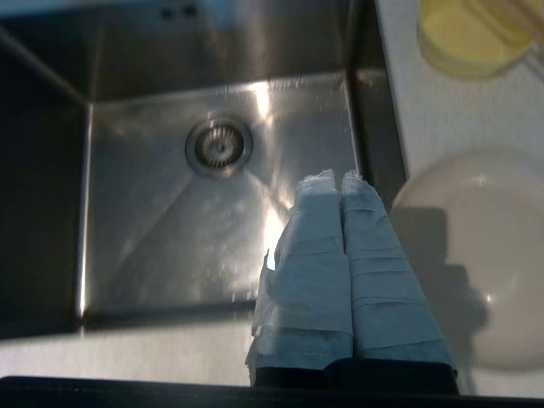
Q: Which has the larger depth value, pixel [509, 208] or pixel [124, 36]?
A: Pixel [124, 36].
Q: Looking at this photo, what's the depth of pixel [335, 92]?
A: About 62.3 centimeters.
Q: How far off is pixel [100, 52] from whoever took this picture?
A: About 55.7 centimeters.
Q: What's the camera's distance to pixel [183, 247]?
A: About 59.5 centimeters.
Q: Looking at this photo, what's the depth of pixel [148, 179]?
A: About 63.7 centimeters.
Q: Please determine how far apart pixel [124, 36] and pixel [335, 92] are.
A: About 33.3 centimeters.
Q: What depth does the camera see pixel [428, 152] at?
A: About 35.7 centimeters.
